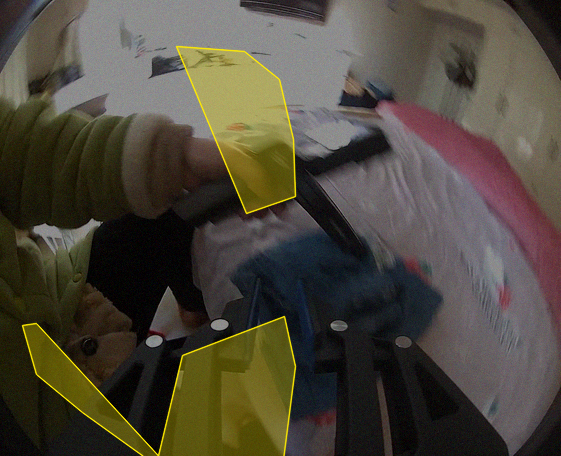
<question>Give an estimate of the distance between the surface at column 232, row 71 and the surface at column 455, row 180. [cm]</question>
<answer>135.2</answer>
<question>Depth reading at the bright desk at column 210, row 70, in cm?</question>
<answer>101.4</answer>
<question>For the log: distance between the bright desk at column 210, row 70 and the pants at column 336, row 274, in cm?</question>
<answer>139.5</answer>
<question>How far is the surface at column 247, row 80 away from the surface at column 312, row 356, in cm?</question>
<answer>152.8</answer>
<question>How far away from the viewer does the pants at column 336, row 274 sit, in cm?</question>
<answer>22.7</answer>
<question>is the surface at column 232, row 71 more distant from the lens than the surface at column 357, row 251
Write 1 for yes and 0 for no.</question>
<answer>1</answer>
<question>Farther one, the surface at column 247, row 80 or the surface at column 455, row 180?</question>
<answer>surface at column 247, row 80</answer>
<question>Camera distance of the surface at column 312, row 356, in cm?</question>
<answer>6.8</answer>
